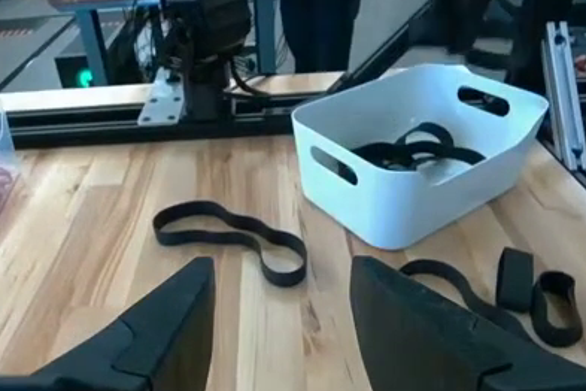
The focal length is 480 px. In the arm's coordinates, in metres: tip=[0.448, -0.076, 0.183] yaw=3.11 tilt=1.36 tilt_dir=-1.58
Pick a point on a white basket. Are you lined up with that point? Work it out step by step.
White basket: pixel (395, 206)
Spot straight below the gripper: below the picture
Gap right in the picture ≈ 0.092 m
Gap up in the picture ≈ 0.220 m
Picture right, in the arm's axes = (cos(yaw), sin(yaw)) = (cos(3.11), sin(3.11)) = (-1.000, 0.032)
Picture up, in the arm's axes = (-sin(yaw), cos(yaw)) = (-0.032, -1.000)
Move = gap right * picture right + gap up * picture up = 0.092 * (-1.000, 0.032) + 0.220 * (-0.032, -1.000) = (-0.099, -0.217) m
New position = tip + move = (0.448, -0.076) + (-0.099, -0.217) = (0.349, -0.293) m
Length of the move = sqrt((-0.099)^2 + (-0.217)^2) = 0.239 m
Lined up (within 0.02 m)? 0.239 >= 0.02, so no
